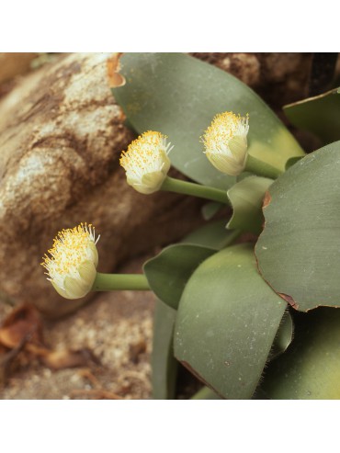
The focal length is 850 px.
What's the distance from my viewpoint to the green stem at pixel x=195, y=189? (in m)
0.529 m.
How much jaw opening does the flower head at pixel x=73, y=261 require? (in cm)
Looks like 3.0 cm.
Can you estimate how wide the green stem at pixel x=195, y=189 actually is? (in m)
About 0.008 m across.
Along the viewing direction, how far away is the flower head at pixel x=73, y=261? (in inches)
Its depth is about 19.0 in.
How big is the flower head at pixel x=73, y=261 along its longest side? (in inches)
close to 1.7 in
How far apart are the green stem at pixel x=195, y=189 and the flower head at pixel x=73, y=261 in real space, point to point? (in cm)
Approximately 9.5 cm.
